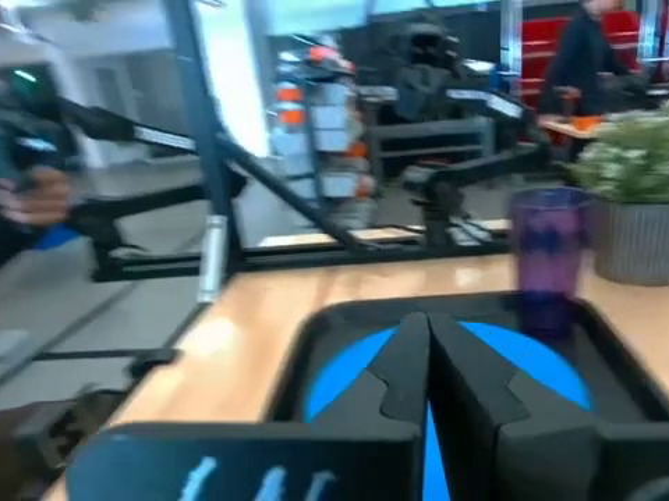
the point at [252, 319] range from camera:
0.615 m
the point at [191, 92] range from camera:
0.702 m
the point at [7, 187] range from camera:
0.554 m
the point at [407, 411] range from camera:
0.060 m
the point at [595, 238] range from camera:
0.589 m
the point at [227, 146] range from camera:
0.736 m
